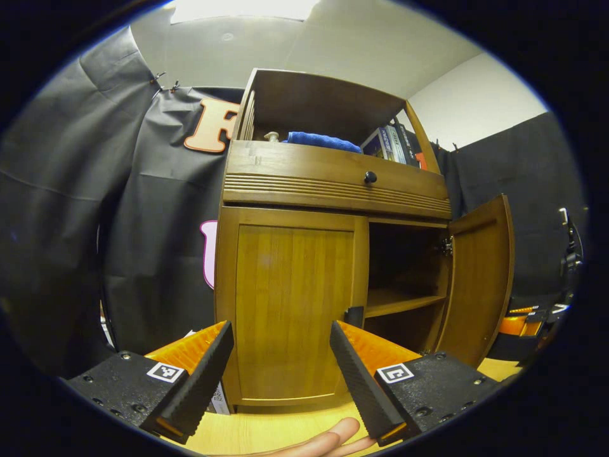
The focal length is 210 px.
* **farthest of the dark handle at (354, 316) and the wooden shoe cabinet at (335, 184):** the wooden shoe cabinet
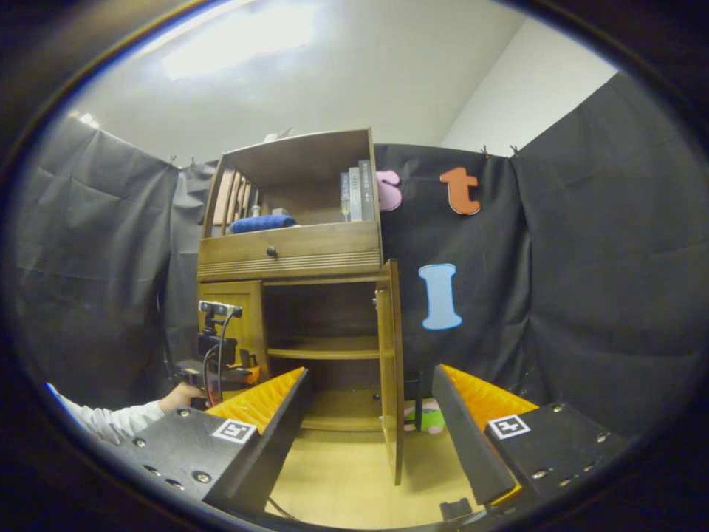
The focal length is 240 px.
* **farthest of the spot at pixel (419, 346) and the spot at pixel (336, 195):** the spot at pixel (336, 195)
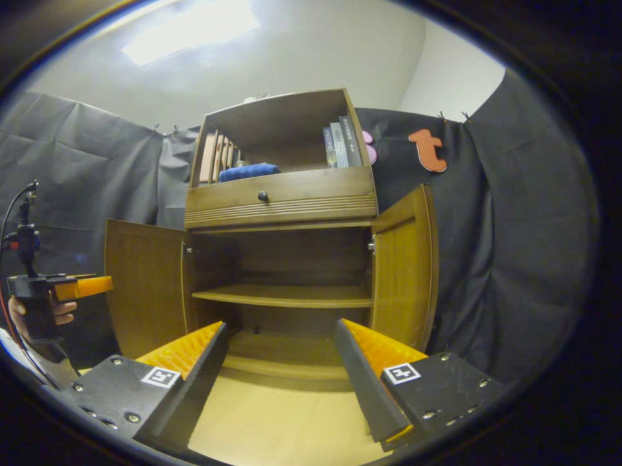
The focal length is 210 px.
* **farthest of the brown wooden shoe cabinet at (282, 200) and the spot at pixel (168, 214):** the spot at pixel (168, 214)
